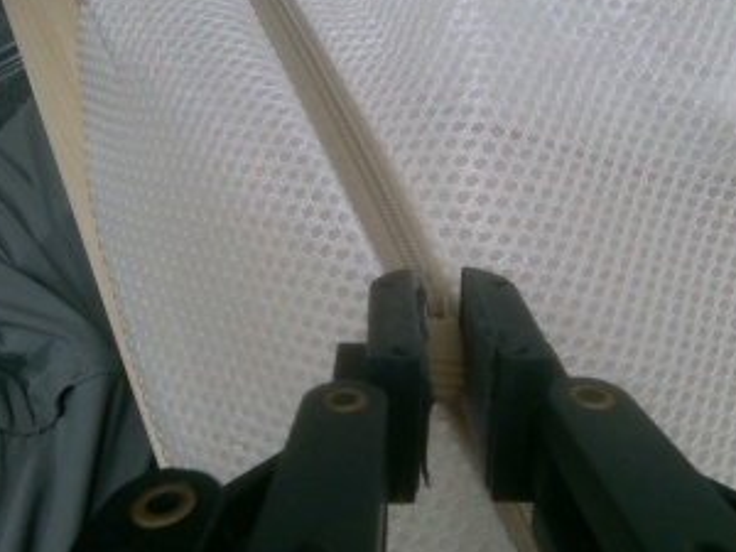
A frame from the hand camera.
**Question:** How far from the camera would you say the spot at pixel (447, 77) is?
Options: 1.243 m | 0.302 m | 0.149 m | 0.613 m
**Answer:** 0.149 m

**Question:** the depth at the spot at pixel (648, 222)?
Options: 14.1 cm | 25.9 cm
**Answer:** 14.1 cm

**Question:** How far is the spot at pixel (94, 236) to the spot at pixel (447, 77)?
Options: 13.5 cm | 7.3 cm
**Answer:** 13.5 cm

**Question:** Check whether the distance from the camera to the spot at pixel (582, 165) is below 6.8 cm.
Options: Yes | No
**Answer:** No

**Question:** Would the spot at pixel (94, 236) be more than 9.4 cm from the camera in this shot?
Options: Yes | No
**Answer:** Yes

